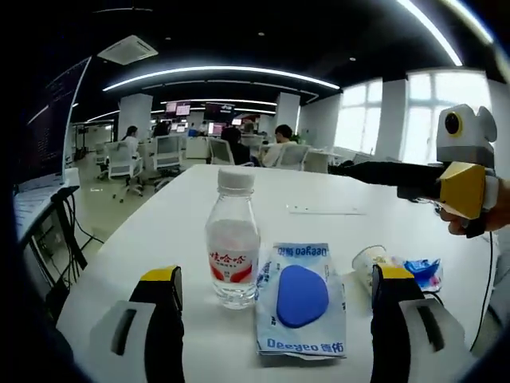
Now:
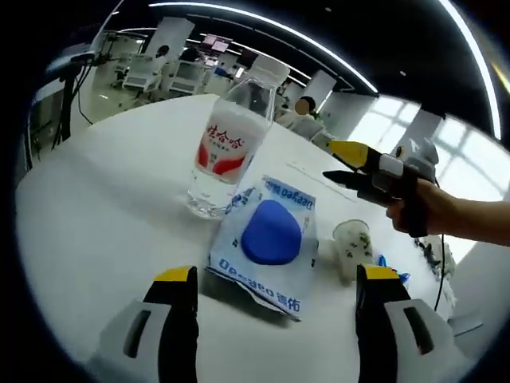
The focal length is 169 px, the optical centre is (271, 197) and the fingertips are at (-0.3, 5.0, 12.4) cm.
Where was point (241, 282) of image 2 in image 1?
[289, 351]
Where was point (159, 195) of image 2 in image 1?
[195, 302]
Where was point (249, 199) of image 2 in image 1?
[270, 274]
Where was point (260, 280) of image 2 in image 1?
[303, 341]
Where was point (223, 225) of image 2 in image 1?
[258, 311]
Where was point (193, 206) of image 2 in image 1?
[227, 302]
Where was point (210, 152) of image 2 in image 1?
[222, 270]
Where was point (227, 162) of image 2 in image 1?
[239, 273]
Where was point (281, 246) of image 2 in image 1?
[312, 303]
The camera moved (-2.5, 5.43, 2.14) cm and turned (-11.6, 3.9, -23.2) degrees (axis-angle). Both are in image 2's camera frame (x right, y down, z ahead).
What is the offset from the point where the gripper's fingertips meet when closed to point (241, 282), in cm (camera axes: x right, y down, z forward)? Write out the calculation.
Match in image 1: (289, 351)
Lens distortion: too large to triangulate
Depth ≈ 12.5 cm
Right of the camera ≈ -2.5 cm
Down from the camera ≈ 7.0 cm
Offset = (right, down, depth) - fingertips = (-2.5, 7.0, 12.5) - (-0.3, 5.0, 12.4) = (-2.2, 2.0, 0.1) cm
Between the fingers? no
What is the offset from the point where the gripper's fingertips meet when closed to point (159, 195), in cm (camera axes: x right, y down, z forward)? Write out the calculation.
Match in image 1: (195, 302)
Lens distortion: too large to triangulate
Depth ≈ 17.0 cm
Right of the camera ≈ -13.4 cm
Down from the camera ≈ -0.2 cm
Offset = (right, down, depth) - fingertips = (-13.4, -0.2, 17.0) - (-0.3, 5.0, 12.4) = (-13.1, -5.2, 4.6) cm
Between the fingers? no
